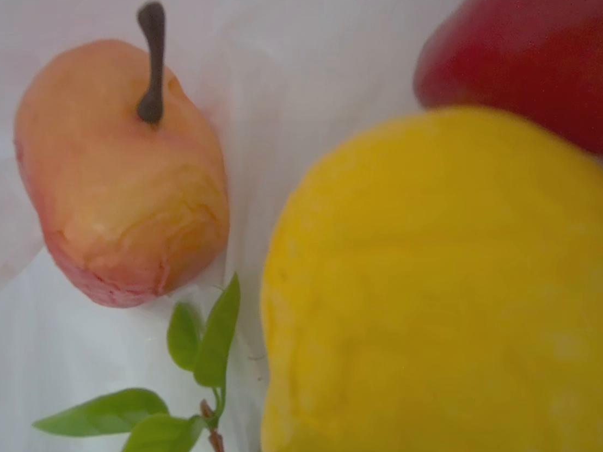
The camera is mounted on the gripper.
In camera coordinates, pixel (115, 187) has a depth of 0.081 metres.
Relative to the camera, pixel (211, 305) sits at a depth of 0.105 metres.
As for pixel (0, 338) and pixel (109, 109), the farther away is pixel (0, 338).
